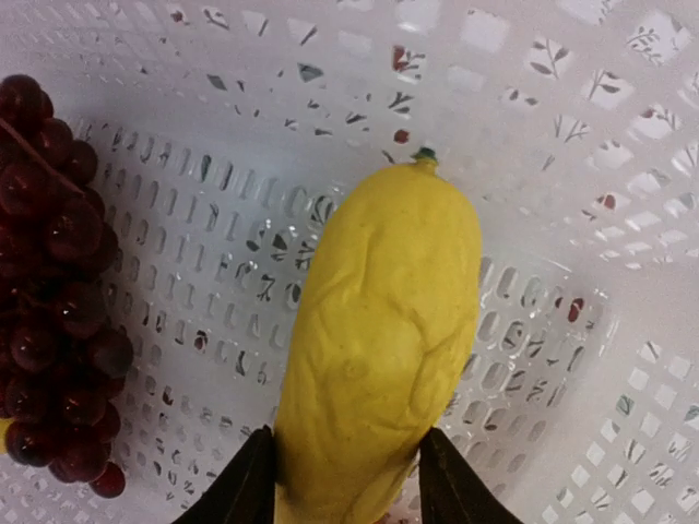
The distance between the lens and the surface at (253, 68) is 13 cm.
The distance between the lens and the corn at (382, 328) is 7 cm.
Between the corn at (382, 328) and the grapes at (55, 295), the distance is 11 cm.
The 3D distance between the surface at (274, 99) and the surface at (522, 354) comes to 13 cm.
